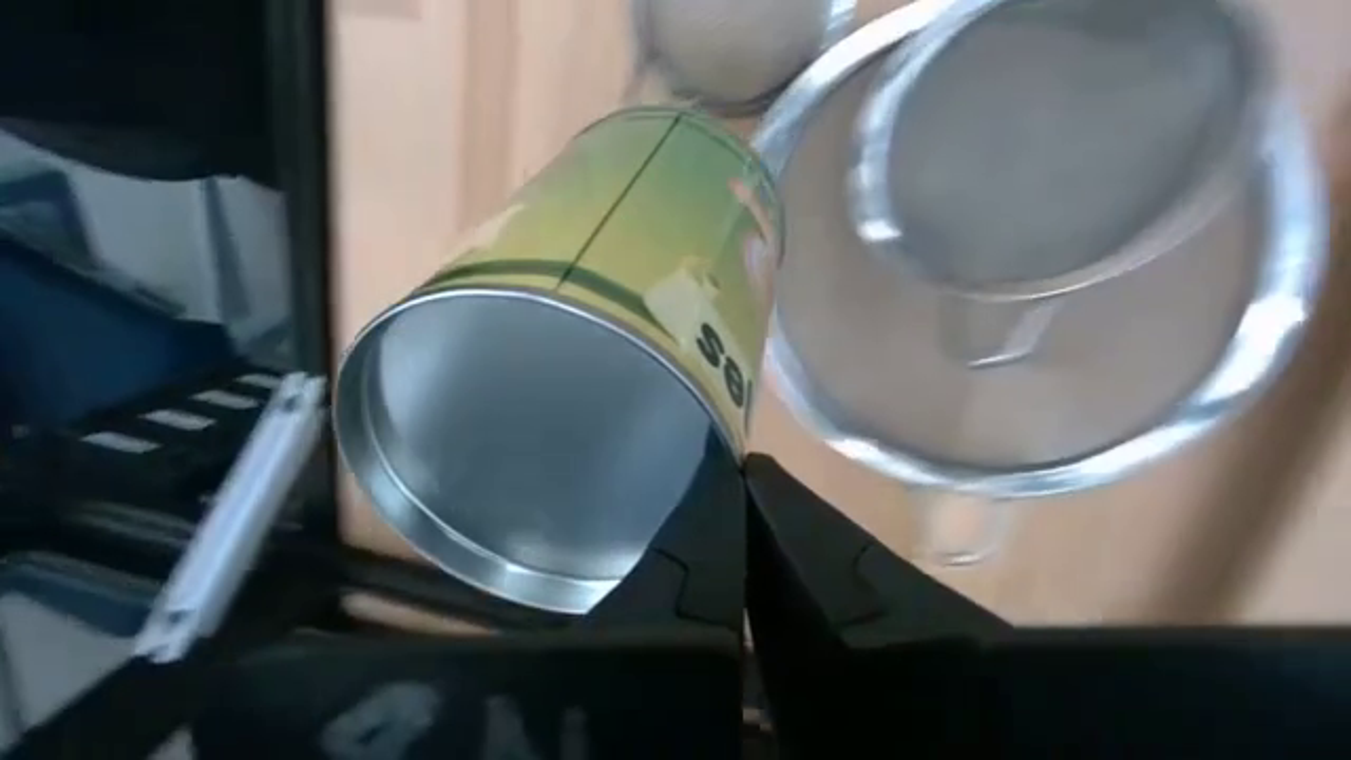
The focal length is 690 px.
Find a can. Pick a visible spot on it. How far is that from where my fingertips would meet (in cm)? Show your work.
Where the fingertips would meet: pixel (740, 495), depth ≈ 10.9 cm
Can: pixel (545, 383), depth ≈ 12.4 cm
Ahead = object depth - fingertip depth = 12.4 - 10.9 = 1.5 cm
Right of the fingertips ≈ -3.4 cm
Down from the fingertips ≈ -1.8 cm
Distance = √(ahead² + right² + down²) = √(1.5² + (-3.4)² + (-1.8)²) = 4.1 cm
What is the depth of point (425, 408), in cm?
12.2
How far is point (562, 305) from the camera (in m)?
0.087
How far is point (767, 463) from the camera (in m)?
0.101
